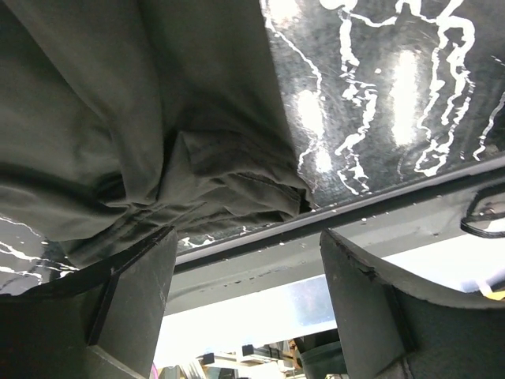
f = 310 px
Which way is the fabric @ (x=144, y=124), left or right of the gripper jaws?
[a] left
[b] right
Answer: a
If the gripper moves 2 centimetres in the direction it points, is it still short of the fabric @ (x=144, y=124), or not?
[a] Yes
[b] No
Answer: a
